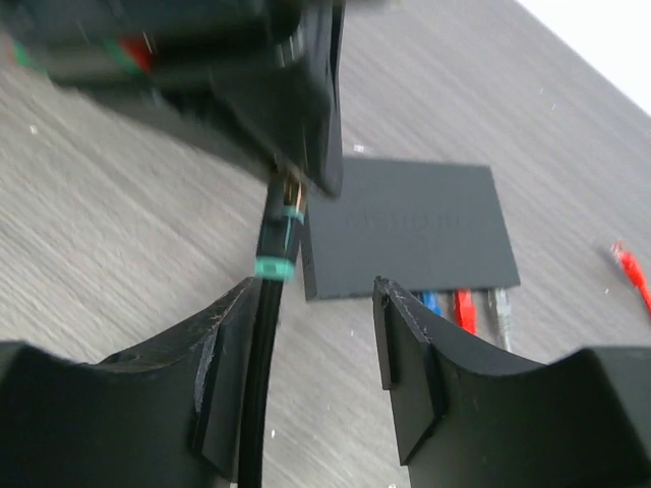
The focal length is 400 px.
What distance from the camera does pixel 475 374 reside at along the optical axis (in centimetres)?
6.1

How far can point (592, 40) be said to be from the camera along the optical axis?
0.476 m

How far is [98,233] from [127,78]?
190 millimetres

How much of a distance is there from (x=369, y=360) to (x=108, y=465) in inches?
8.70

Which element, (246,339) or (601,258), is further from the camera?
(601,258)

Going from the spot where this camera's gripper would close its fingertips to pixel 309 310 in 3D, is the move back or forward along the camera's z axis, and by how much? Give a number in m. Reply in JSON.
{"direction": "forward", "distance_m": 0.111}

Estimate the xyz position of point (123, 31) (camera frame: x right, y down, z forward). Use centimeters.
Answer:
(-3.3, -3.4, 6.3)

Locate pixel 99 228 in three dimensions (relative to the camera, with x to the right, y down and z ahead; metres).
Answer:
(-0.137, -0.009, 0.238)

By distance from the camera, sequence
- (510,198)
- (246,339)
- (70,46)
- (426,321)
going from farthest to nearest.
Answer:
(510,198)
(246,339)
(426,321)
(70,46)

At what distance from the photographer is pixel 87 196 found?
24.2cm

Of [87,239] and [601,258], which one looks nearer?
[87,239]

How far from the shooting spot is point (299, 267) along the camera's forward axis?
0.268 m

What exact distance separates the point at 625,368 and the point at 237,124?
92 millimetres

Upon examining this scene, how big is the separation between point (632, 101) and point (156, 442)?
594 millimetres

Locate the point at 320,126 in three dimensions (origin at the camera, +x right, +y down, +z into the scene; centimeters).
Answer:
(-0.1, -2.6, 9.0)

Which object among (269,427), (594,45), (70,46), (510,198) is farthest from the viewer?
(594,45)

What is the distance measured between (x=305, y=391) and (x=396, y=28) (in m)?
0.338

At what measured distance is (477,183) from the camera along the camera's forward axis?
12.21 inches

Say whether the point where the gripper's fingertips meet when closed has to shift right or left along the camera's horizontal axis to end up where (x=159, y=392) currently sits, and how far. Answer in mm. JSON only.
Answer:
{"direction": "left", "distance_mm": 23}

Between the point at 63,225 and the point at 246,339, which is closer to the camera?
the point at 246,339

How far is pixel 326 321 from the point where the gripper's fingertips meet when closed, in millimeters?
117

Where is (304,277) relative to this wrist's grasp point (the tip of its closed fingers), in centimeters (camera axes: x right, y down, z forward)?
(-1.2, 0.4, 11.2)

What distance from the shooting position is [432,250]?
0.276 meters

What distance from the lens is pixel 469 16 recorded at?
1.394 feet

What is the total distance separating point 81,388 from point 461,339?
73mm

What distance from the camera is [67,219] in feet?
0.768

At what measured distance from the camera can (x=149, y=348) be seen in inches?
3.26
